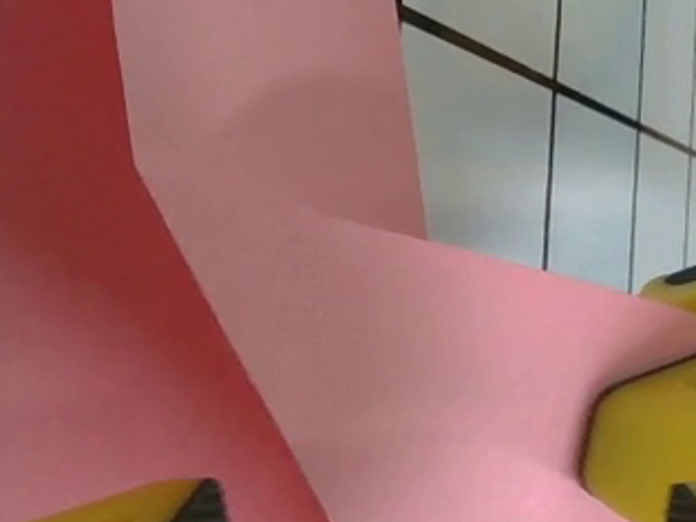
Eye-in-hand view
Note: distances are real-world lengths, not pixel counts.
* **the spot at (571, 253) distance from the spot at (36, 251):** 21.4 cm.
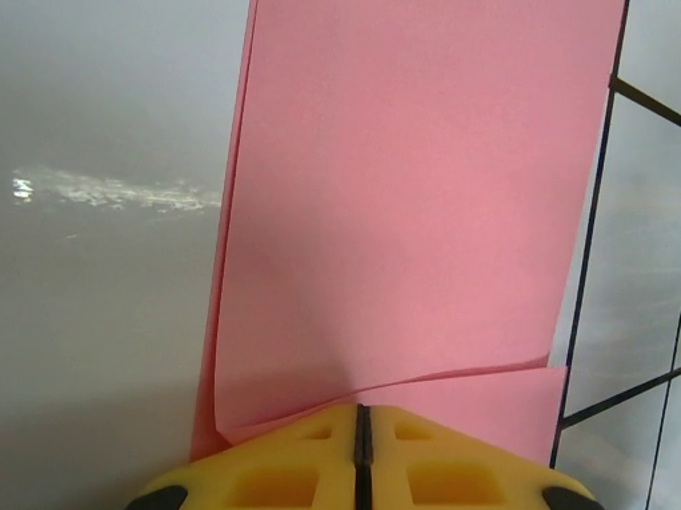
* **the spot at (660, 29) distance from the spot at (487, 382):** 12.4 cm.
